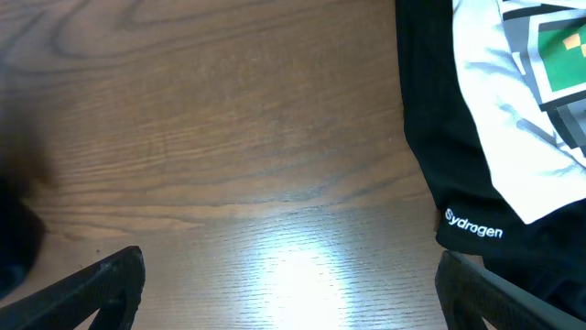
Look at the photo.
Relative to the camera, the point at <287, 162> sits at a depth of 311 millimeters.
Relative to the camera, the point at <305, 53> sits at a depth of 293 millimeters.
Relative to the camera, the point at <428, 48> sits at a depth of 251 millimeters.
Relative to the camera, the point at <318, 72> sits at a depth of 293 millimeters.
Relative to the camera, the point at <146, 145> sits at a depth of 348 millimeters.
Relative to the camera, the point at <336, 192> sits at a depth of 303 millimeters.
